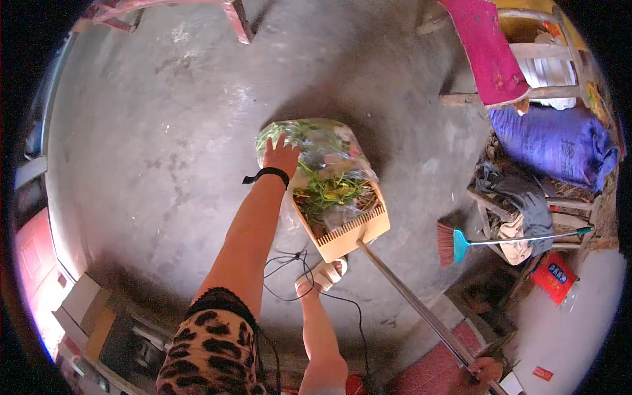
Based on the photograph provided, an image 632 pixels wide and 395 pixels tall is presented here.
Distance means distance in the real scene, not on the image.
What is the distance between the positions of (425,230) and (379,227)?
402mm

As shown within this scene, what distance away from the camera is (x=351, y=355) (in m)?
1.147

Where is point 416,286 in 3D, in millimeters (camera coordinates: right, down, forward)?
(503, 426, 966)

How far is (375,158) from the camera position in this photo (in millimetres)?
748

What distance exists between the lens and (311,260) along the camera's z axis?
80.3 cm

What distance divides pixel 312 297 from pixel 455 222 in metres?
0.795

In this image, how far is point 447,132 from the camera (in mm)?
697

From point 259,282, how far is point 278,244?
21.68 inches

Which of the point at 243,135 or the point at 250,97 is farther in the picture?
the point at 243,135

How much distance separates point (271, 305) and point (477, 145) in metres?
1.349

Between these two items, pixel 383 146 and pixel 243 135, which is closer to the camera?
pixel 243 135

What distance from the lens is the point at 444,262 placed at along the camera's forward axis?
0.942 meters

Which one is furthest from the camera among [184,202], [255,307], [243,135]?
[184,202]

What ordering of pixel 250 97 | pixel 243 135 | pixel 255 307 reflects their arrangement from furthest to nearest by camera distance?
pixel 243 135 > pixel 250 97 > pixel 255 307

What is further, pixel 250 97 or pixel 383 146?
pixel 383 146

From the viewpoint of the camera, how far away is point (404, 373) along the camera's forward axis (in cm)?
114.5

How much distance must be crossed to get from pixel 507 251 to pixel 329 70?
1.107m

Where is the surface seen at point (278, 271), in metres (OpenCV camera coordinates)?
(-0.207, 0.292, 0.884)

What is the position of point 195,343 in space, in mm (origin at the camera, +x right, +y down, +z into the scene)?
(-115, 122, 124)

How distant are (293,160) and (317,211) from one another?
0.616ft

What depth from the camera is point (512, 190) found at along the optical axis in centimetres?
60.9

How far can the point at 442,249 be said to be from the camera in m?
0.917

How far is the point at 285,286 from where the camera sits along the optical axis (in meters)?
0.883
